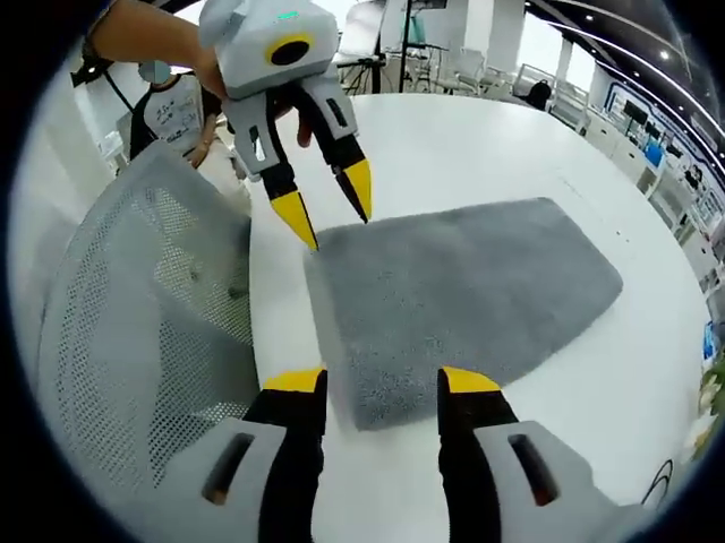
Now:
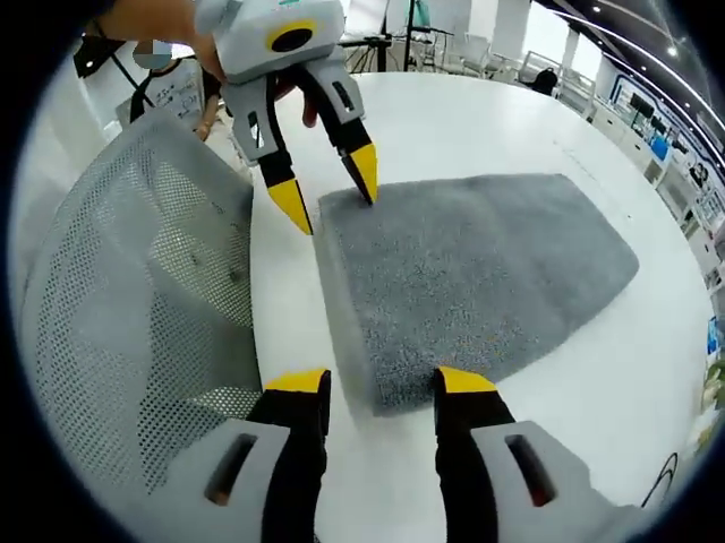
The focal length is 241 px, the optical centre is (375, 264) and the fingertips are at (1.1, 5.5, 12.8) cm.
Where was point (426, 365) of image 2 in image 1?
[402, 389]
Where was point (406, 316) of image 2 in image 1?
[388, 342]
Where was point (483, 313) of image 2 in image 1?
[457, 342]
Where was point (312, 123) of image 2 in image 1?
[306, 143]
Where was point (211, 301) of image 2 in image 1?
[213, 320]
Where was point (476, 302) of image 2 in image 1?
[456, 328]
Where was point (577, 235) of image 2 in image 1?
[560, 259]
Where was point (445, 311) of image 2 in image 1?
[422, 341]
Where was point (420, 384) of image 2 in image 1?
[397, 405]
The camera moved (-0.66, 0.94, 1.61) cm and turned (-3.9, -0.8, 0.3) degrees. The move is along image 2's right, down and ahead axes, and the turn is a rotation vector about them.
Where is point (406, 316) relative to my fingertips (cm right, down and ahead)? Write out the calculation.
Match in image 1: (388, 342)
Lens distortion: too large to triangulate
Depth ≈ 15.9 cm
Right of the camera = (x - centre x) × depth / focal length = (406 - 375) × 15.9 / 241 = 2.0 cm
Down from the camera = (y - centre y) × depth / focal length = (316 - 264) × 15.9 / 241 = 3.4 cm
From the fingertips = (right, down, depth) - fingertips = (2.0, 3.4, 15.9) - (1.1, 5.5, 12.8) = (0.9, -2.1, 3.1) cm
Would closing now pinch that exact spot? no
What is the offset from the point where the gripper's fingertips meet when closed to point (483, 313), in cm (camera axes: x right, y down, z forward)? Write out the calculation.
Match in image 1: (457, 342)
Lens distortion: too large to triangulate
Depth ≈ 16.0 cm
Right of the camera ≈ 7.8 cm
Down from the camera ≈ 3.6 cm
From the fingertips = (right, down, depth) - fingertips = (7.8, 3.6, 16.0) - (1.1, 5.5, 12.8) = (6.7, -1.9, 3.2) cm
Would closing now pinch that exact spot? no
